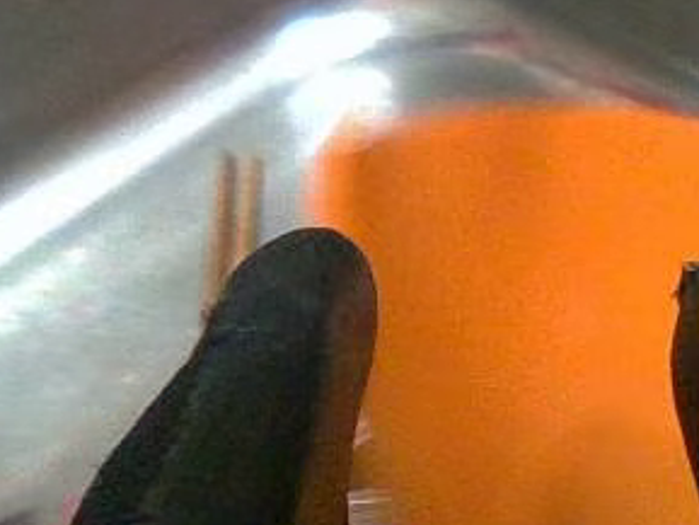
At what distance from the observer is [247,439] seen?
6.9cm

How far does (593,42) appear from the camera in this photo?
322 millimetres

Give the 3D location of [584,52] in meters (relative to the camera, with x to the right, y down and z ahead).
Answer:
(0.080, -0.072, 0.325)

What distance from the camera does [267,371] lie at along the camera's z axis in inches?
2.94

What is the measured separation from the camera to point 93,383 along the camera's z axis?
0.992 ft

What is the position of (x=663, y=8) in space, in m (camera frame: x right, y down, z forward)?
(0.098, -0.079, 0.294)

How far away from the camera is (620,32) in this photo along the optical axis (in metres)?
0.313

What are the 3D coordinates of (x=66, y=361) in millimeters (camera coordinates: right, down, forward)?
(-86, 30, 309)

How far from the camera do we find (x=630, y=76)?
31.4cm

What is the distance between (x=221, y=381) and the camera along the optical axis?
0.074 metres

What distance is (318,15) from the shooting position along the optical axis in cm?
34.9

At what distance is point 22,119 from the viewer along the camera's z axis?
32.0 cm

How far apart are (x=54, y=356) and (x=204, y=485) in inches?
10.16
